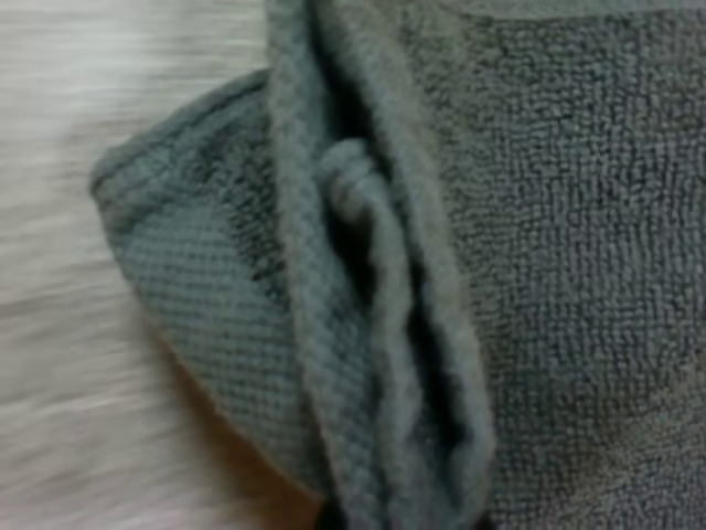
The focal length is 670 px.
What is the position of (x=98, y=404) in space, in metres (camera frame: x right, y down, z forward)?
(-0.068, 0.032, 0.170)

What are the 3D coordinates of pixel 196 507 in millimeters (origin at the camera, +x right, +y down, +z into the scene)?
(-46, 62, 182)

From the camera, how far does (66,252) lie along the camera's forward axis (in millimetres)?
162

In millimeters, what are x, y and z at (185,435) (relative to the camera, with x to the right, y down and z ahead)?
(-48, 42, 178)

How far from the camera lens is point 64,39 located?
0.16 m

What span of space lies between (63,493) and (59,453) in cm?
1.1

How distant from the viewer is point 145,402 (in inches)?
6.83

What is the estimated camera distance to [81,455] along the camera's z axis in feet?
0.56

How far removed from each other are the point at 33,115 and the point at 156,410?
77mm

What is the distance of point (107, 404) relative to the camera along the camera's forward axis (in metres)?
0.17

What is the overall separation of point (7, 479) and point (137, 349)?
0.04m

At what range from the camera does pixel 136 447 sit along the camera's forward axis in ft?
0.57

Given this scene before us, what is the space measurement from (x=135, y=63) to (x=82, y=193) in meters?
0.03

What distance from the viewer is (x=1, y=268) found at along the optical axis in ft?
0.52

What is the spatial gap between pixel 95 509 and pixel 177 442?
0.03 meters

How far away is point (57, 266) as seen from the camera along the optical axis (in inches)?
6.39

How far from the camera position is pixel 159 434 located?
176 millimetres

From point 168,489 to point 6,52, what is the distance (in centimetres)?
11.4
